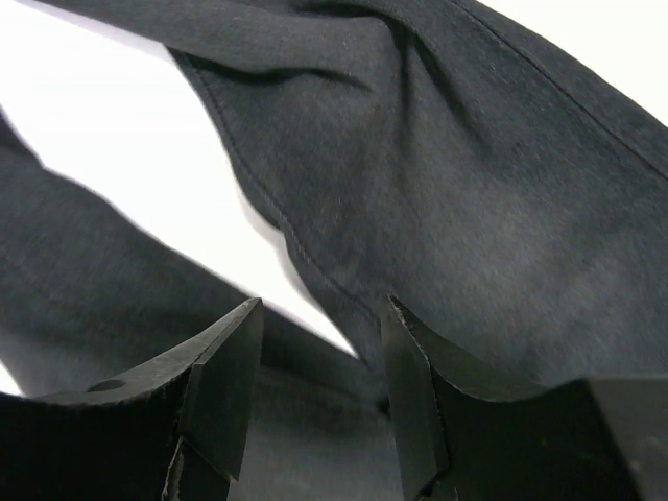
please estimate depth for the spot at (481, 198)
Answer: roughly 219 mm
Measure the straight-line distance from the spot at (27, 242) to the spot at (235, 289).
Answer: roughly 114 mm
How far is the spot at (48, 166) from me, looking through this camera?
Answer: roughly 237 mm
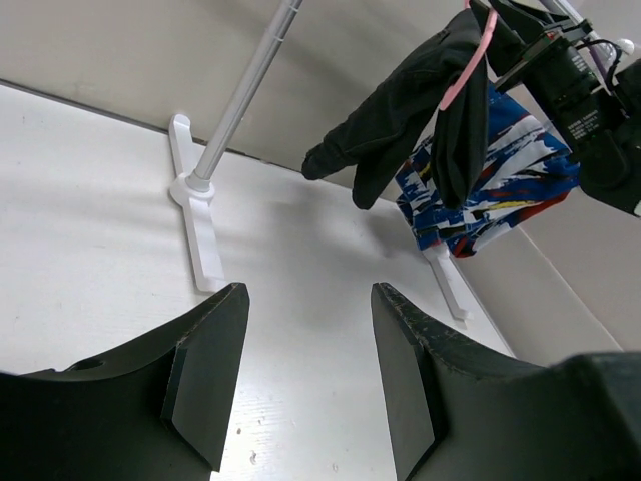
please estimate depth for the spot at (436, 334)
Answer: roughly 91 mm
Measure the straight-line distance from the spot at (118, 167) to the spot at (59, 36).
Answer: roughly 193 mm
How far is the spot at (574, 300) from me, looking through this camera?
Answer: roughly 715 mm
